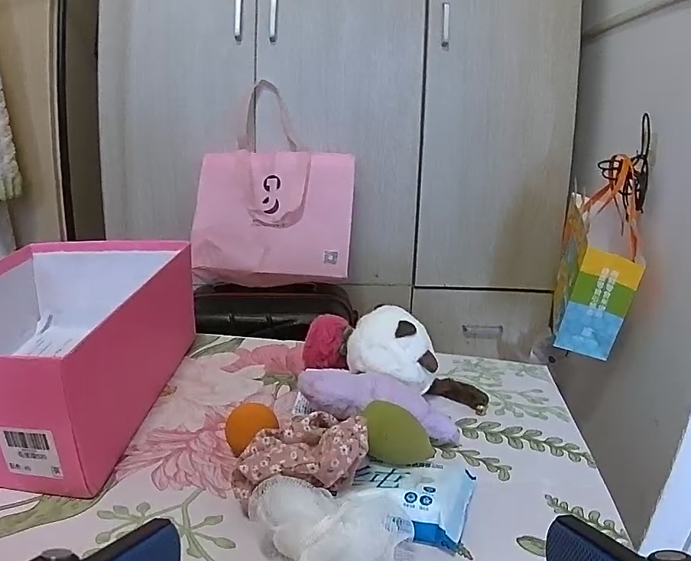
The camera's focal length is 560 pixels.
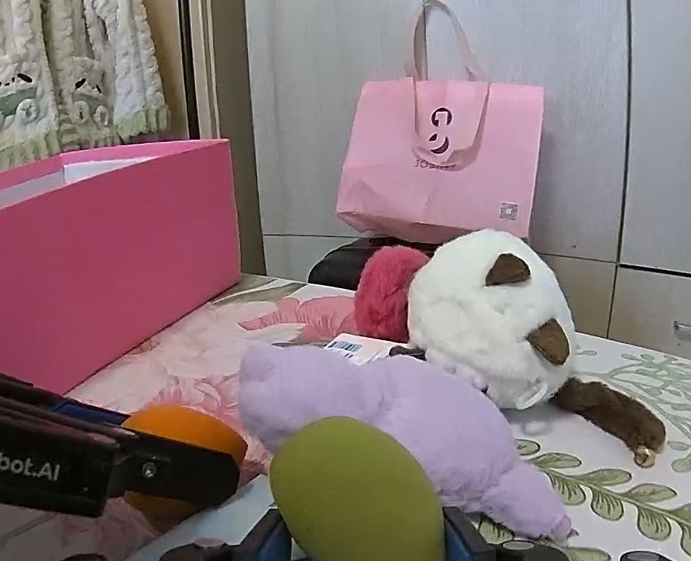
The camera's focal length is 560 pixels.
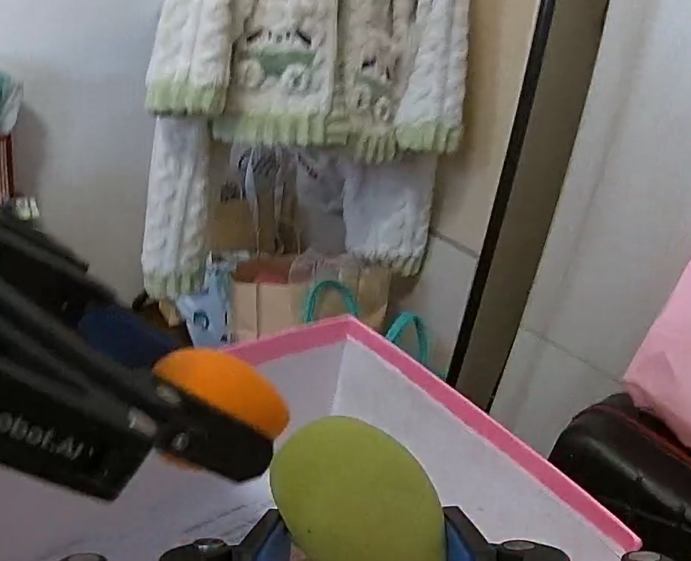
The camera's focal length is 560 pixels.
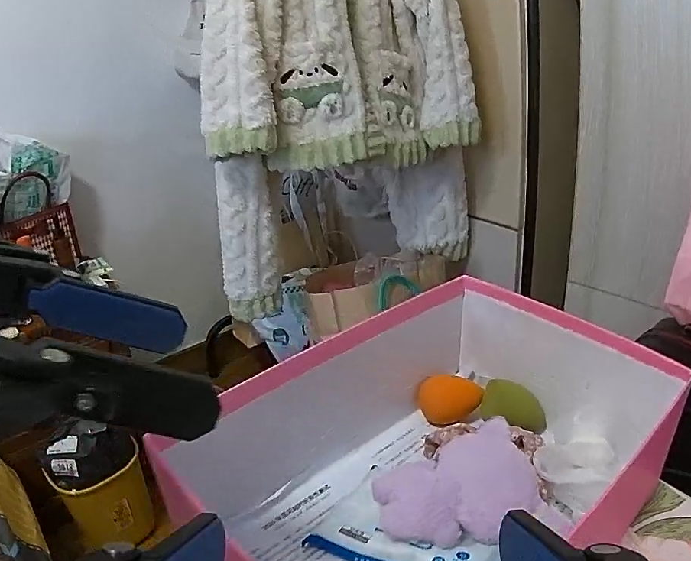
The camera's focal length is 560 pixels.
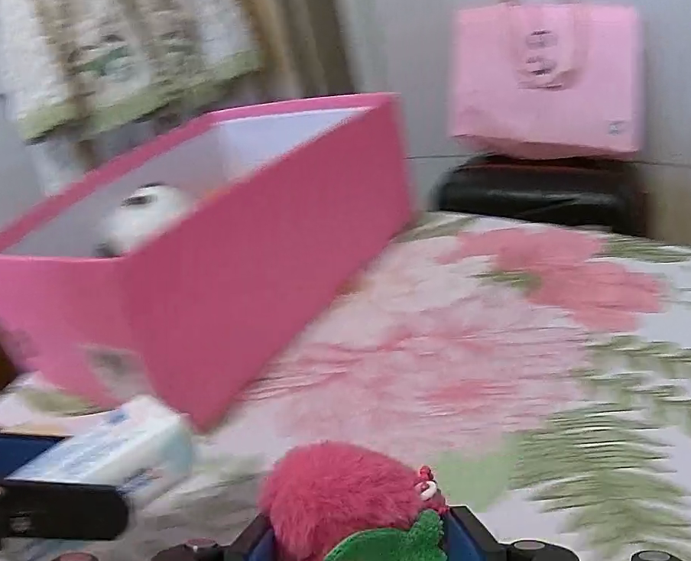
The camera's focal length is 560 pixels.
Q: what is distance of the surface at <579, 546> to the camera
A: 18.7 cm
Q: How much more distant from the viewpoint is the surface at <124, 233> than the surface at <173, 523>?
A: 17.5 cm
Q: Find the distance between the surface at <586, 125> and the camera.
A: 82.4 cm
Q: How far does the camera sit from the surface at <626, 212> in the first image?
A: 87.8 cm
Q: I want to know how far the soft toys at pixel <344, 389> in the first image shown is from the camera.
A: 40.5 cm
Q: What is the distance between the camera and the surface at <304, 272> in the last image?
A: 35.2 cm
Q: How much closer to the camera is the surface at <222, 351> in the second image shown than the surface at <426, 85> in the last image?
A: 75.3 cm
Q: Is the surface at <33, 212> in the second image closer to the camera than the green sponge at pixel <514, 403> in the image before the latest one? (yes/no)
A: yes
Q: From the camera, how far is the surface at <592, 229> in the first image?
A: 87.7 cm
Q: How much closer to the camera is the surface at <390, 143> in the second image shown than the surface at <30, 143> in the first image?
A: 33.8 cm
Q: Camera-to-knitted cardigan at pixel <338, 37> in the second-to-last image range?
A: 96.6 cm
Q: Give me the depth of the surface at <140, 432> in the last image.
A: 18.5 cm
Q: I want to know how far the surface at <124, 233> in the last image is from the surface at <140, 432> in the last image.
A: 26.3 cm
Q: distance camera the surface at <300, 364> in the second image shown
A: 18.2 cm
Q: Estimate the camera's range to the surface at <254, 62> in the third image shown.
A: 83.5 cm
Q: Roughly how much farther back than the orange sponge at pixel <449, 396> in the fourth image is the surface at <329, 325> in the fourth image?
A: 78.4 cm
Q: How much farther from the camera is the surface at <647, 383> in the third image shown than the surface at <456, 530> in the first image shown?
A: 34.0 cm
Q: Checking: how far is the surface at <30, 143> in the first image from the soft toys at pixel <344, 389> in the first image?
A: 123.9 cm
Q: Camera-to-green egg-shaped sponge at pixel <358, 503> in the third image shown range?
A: 12.1 cm
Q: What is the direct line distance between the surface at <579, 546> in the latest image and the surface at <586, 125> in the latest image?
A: 78.3 cm
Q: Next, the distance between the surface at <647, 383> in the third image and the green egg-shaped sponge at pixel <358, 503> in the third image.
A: 67.1 cm
